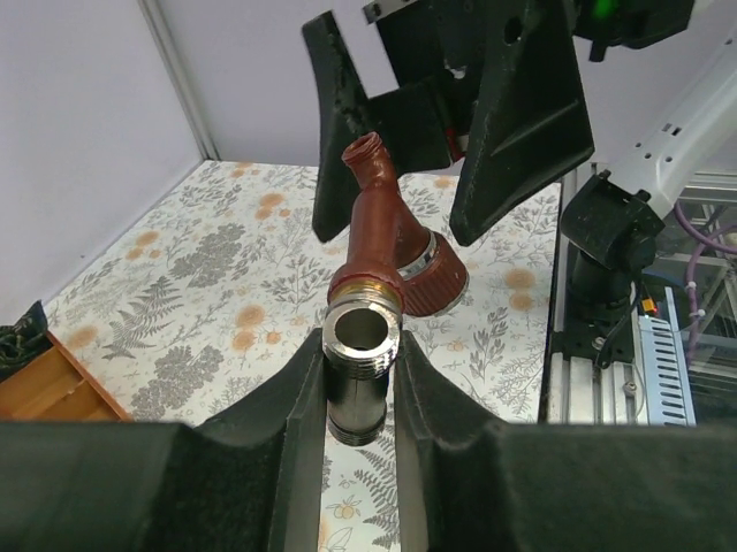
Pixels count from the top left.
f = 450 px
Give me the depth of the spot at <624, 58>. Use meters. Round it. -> 0.64
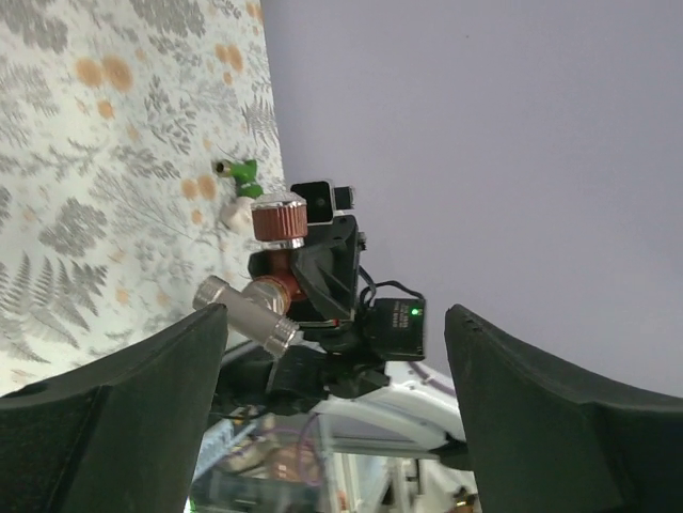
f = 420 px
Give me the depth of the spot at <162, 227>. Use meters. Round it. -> 0.52
